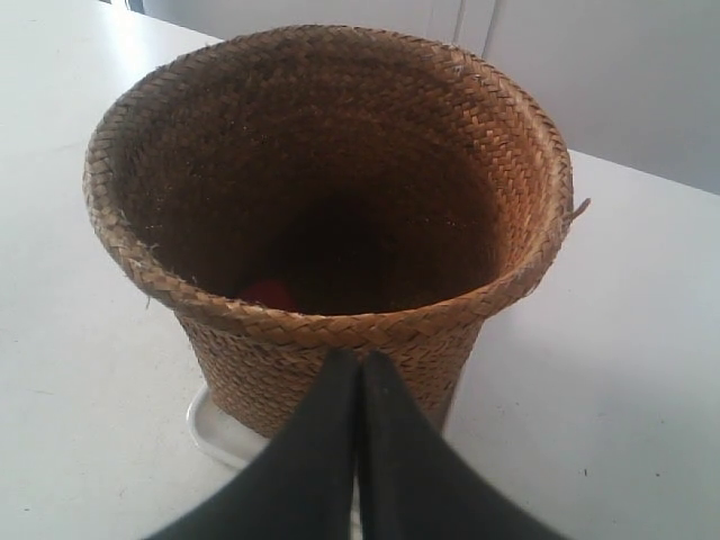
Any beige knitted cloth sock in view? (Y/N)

N

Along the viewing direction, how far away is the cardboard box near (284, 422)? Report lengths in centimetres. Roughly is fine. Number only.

can't see any cardboard box

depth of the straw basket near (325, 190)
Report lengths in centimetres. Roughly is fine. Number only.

49

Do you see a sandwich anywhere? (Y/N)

N

